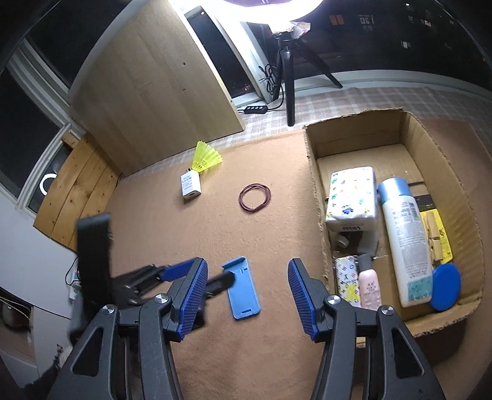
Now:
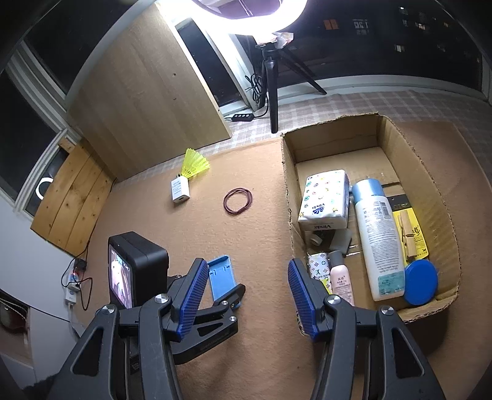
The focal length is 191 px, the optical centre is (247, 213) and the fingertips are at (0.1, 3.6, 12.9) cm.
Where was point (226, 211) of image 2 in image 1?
[242, 208]
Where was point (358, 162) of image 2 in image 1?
[382, 159]
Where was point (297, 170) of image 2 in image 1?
[319, 166]
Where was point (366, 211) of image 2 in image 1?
[395, 212]
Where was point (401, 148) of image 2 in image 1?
[426, 146]
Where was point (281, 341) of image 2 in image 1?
[303, 349]
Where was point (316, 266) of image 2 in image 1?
[344, 270]
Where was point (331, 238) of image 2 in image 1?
[358, 240]
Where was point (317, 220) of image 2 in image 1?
[347, 221]
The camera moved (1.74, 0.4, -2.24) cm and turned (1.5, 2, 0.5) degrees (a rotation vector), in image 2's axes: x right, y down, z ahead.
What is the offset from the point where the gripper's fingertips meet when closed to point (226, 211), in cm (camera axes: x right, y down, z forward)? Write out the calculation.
In image 1: (242, 208)
Lens distortion: small
With the camera's turn undone = (242, 208) rotated by (-1.5, -2, -0.5) degrees = (235, 213)
Shift in x = 235 - 226 = 9 px, too small to triangulate
Depth ≈ 32.2 cm
Right of the camera = (x - centre x) · depth / focal length = (226 - 247) · 32.2 / 191 = -3.5 cm
Down from the camera = (y - centre y) · depth / focal length = (211 - 213) · 32.2 / 191 = -0.3 cm
From the fingertips = (right, down, depth) - fingertips = (-3.5, -0.3, 32.2) - (0.1, 3.6, 12.9) = (-3.6, -3.9, 19.3) cm
Would the fingertips close on that exact spot? no
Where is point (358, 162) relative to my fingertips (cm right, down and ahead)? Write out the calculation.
In image 1: (382, 159)
Lens distortion: too large to triangulate
Depth ≈ 25.0 cm
Right of the camera ≈ 17.2 cm
Down from the camera ≈ -8.0 cm
From the fingertips = (right, down, depth) - fingertips = (17.2, -8.0, 25.0) - (0.1, 3.6, 12.9) = (17.1, -11.6, 12.1) cm
Would the fingertips close on that exact spot? no
